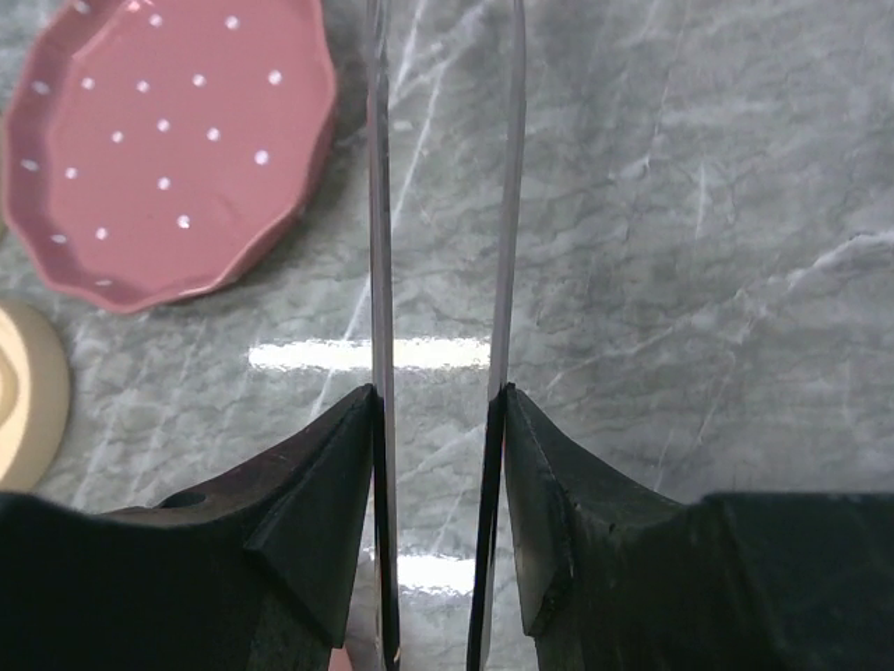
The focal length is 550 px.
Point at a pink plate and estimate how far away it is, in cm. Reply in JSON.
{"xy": [169, 122], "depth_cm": 27.8}
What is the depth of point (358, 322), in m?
0.24
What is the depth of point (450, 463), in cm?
22.5
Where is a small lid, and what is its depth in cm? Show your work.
Location: (35, 392)
Edge pixels: (34, 311), (34, 484)
Apparent size = 484 − 311 = 173 px
True size ≈ 9.0 cm
Depth = focal length × true size ÷ apparent size = 550 × 9.0 ÷ 173 = 28.6 cm
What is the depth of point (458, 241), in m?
0.24
